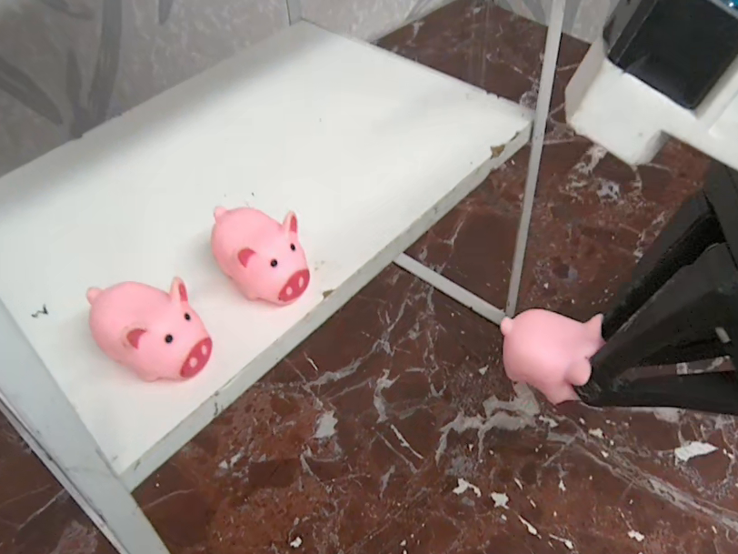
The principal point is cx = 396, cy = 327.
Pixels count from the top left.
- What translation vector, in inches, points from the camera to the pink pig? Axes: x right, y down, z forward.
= [2.4, 0.4, 10.0]
